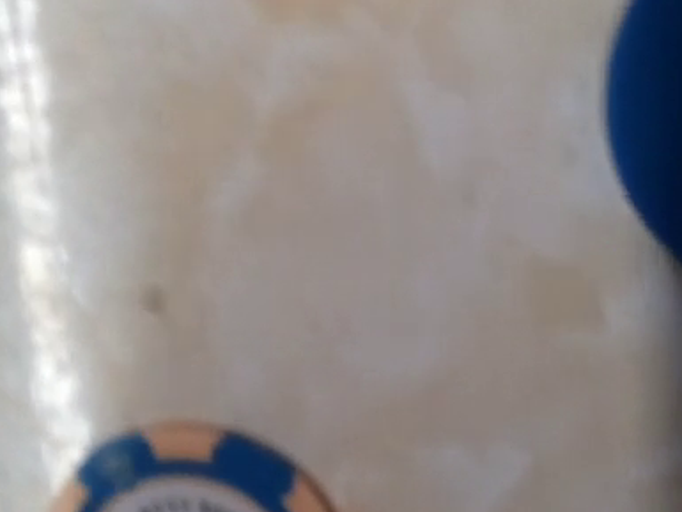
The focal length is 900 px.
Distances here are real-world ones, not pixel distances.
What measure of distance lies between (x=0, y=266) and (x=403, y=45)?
0.057m

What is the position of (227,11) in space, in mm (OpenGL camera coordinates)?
(-14, 29, -105)

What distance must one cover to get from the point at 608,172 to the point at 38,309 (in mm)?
73

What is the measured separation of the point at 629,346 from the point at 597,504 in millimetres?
22

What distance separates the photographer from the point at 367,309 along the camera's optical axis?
110 mm

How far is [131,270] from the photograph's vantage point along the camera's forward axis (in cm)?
11.0

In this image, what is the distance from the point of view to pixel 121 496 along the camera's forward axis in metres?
0.116

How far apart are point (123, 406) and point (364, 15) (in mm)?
57

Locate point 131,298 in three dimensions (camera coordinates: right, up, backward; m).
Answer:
(-0.026, -0.005, -0.111)

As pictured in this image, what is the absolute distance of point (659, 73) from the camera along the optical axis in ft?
0.335

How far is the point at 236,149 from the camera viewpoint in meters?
0.107

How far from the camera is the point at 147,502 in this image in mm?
116

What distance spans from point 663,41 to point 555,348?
4.0cm

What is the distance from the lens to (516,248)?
109 mm

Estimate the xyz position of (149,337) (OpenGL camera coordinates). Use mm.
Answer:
(-24, -10, -112)

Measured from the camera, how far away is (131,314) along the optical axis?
0.112 m

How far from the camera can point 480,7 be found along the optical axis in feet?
0.340
